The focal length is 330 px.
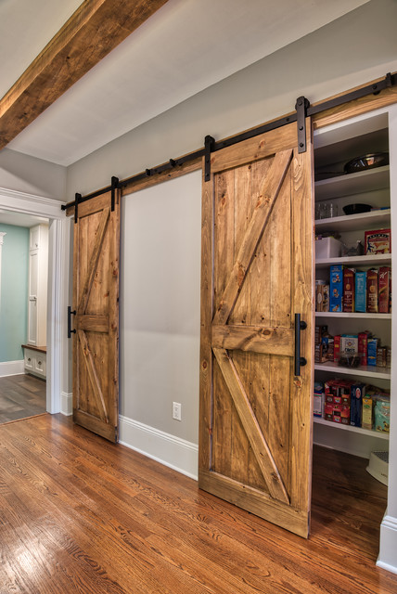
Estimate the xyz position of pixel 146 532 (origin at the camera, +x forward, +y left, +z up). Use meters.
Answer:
(1.76, 0.28, -1.25)

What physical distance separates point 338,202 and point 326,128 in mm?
1222

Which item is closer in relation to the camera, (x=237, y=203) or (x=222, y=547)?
(x=222, y=547)

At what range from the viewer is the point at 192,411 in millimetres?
2336

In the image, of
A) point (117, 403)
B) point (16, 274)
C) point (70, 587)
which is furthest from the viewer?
point (16, 274)

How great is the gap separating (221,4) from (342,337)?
7.33 feet

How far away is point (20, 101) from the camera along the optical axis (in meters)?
2.29

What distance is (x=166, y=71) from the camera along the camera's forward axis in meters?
2.17

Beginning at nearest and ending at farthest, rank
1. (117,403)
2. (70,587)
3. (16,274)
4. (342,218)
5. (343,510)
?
(70,587), (343,510), (342,218), (117,403), (16,274)

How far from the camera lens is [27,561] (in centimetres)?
155

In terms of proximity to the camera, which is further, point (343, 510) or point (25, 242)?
point (25, 242)

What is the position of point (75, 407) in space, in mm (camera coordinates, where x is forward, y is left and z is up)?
(3338, 1237, -1115)

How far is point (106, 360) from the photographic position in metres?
3.01

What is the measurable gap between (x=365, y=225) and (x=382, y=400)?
1.30 metres

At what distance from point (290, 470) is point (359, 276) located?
1415 millimetres

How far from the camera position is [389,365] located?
7.59 ft

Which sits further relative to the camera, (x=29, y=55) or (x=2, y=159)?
(x=2, y=159)

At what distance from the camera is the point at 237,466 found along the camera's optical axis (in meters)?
2.00

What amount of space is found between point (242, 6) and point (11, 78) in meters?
1.64

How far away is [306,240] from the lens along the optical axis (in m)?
1.73

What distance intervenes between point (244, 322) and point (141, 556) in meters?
1.29

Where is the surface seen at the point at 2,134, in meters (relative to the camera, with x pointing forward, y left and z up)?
(2.71, 1.60, 1.33)

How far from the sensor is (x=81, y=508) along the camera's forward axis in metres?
1.96
